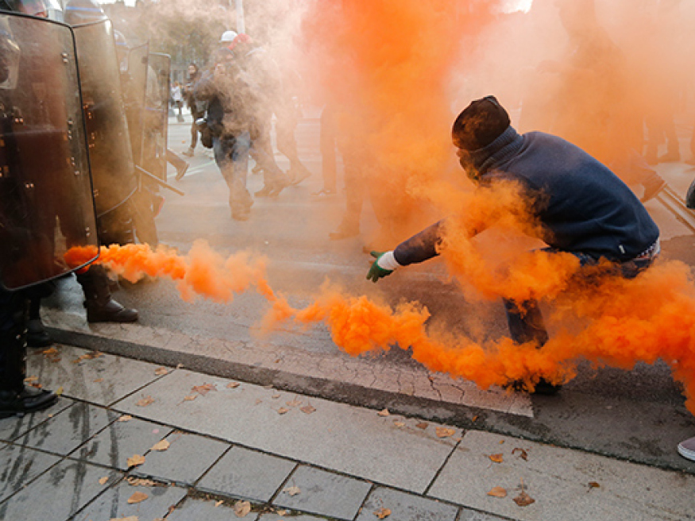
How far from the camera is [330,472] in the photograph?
2.50 metres

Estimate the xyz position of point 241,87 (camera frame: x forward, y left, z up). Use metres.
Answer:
(7.38, 1.39, 2.28)

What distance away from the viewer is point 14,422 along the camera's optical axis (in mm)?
3010

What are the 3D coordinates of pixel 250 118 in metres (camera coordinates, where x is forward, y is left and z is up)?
(7.50, 1.30, 1.90)

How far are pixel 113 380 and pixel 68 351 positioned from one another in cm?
70

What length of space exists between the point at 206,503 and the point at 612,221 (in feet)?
7.22

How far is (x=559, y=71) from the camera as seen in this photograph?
6.47m

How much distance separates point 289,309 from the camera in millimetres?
3480

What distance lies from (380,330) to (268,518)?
112cm

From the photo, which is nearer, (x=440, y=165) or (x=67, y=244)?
(x=67, y=244)

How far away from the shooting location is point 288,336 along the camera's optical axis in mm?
3998

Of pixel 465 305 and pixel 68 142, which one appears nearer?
pixel 68 142

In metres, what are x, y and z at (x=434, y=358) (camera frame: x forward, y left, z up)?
(2.98, -0.46, -0.52)

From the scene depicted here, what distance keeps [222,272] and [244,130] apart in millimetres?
4205

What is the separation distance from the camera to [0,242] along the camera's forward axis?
103 inches

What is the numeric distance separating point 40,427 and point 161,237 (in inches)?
158

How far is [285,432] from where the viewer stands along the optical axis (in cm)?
280

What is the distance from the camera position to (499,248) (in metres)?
3.52

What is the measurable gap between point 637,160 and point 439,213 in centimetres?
347

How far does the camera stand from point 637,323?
2.67 metres

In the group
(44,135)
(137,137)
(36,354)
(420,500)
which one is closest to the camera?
(420,500)

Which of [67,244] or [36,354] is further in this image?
[36,354]

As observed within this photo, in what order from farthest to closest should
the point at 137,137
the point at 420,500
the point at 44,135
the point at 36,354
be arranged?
the point at 137,137, the point at 36,354, the point at 44,135, the point at 420,500
